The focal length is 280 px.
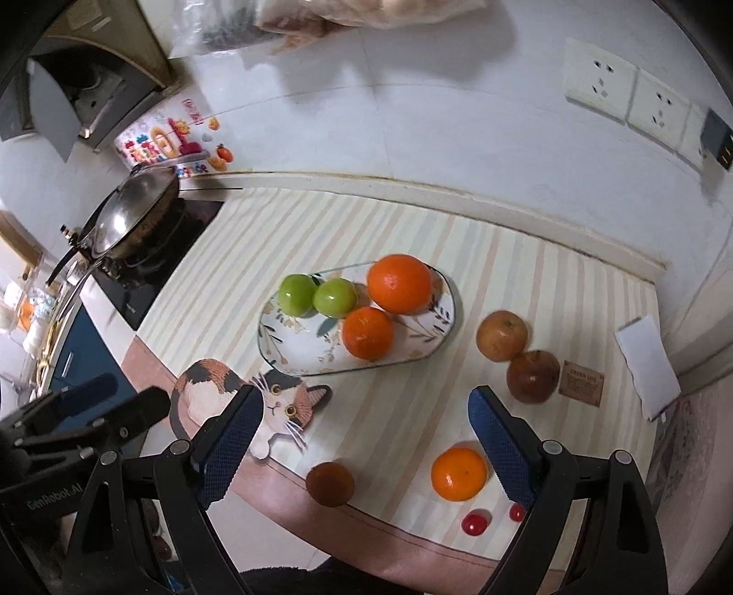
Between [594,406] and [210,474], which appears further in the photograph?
[594,406]

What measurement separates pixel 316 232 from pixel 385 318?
10.34 inches

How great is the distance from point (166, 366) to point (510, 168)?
27.25 inches

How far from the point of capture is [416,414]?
1.081 feet

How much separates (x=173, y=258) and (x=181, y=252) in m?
0.028

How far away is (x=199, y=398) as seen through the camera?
1.299 ft

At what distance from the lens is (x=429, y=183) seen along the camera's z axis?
17.87 inches

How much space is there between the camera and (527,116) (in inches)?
10.26

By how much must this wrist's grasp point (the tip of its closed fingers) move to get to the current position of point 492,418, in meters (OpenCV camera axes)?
(0.046, 0.003, -0.038)

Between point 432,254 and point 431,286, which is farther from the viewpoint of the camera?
point 432,254

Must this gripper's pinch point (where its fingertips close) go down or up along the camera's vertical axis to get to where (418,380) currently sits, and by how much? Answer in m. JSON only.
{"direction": "down", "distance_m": 0.052}

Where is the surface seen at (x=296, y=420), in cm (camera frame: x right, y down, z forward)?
(-9.2, 14.7, 35.3)

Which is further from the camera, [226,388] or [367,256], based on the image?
[367,256]

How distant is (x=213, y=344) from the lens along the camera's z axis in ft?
1.448

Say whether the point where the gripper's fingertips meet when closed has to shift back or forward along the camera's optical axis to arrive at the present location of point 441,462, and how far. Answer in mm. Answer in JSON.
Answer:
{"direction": "forward", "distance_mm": 132}

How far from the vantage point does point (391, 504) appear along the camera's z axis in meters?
0.279

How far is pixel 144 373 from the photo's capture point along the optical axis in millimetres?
446

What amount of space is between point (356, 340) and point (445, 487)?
0.198 m

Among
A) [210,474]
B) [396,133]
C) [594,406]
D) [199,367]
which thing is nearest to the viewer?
[210,474]

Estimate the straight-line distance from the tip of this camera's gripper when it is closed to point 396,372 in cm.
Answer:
23.8

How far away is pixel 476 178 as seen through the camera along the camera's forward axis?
398mm

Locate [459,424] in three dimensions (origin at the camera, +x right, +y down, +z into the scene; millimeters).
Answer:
(115, 138, 312)

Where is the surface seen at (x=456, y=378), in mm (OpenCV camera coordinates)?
(117, 86, 340)

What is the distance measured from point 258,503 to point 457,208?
1.850 ft

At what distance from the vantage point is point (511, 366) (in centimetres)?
29.5

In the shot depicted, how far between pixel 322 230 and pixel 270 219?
0.476 ft

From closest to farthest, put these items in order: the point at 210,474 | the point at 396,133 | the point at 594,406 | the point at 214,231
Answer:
1. the point at 210,474
2. the point at 594,406
3. the point at 396,133
4. the point at 214,231
